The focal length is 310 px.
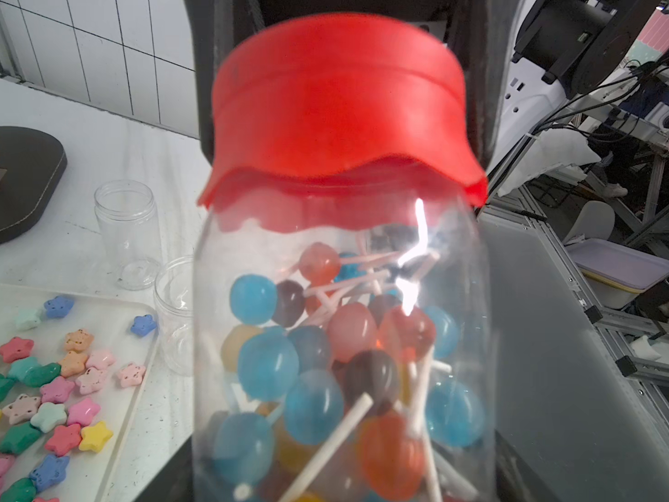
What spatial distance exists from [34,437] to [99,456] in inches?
2.06

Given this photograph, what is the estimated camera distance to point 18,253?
0.369 metres

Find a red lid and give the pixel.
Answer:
(342,110)

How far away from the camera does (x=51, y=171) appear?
43.3cm

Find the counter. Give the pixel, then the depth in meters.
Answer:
(100, 132), 0.542 meters

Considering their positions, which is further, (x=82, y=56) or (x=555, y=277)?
(x=555, y=277)

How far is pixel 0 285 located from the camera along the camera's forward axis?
339 mm

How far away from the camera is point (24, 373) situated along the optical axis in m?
0.291

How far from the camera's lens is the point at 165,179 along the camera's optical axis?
1.713 ft

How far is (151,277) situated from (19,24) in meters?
0.562

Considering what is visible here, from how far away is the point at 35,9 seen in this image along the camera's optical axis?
0.562 m

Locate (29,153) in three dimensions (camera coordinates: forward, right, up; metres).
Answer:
(0.441, -0.424, 0.128)

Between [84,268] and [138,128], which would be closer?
[84,268]

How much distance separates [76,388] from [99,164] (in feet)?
1.123

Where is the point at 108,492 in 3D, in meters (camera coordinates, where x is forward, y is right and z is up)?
(0.262, -0.189, -0.189)

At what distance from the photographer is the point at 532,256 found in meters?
0.752

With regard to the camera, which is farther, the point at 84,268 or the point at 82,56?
the point at 82,56

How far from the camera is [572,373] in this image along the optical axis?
533mm

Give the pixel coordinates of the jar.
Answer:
(338, 357)

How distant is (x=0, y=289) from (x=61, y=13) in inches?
20.05
